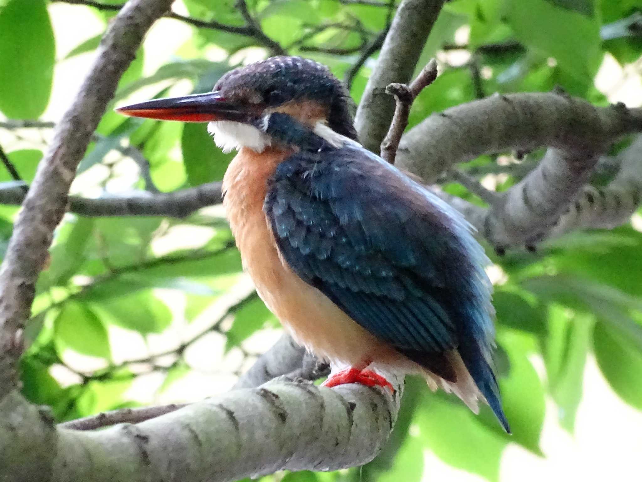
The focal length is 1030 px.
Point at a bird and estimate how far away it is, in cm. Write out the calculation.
Location: (344, 232)
Endpoints: (219, 82), (507, 432)
Size in pixels = sqrt((507 - 219)^2 + (432 - 82)^2) = 453 px
True size ≈ 13.3 cm
Distance = focal length * true size / size in pixels = 1030 * 13.3 / 453 = 30.2 cm
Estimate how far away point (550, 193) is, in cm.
36.0
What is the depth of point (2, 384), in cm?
18.6
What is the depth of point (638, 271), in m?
0.347
